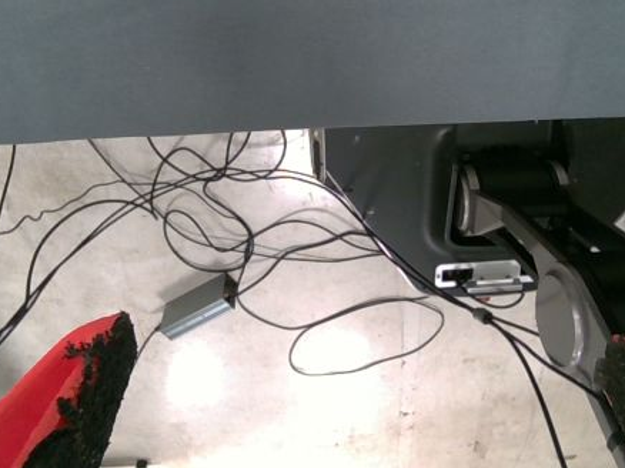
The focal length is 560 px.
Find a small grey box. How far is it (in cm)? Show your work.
Location: (213, 297)
Edges: (162, 324), (235, 286)
Span in the image = √((235 - 162)² + (324 - 286)²) = 82 px
Physical span ≈ 20.9 cm
Depth = focal length · physical span / span in the image = 560 · 20.9 / 82 = 142.7 cm
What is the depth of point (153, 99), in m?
0.241
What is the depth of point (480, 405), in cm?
175.9
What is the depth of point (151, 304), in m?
1.454
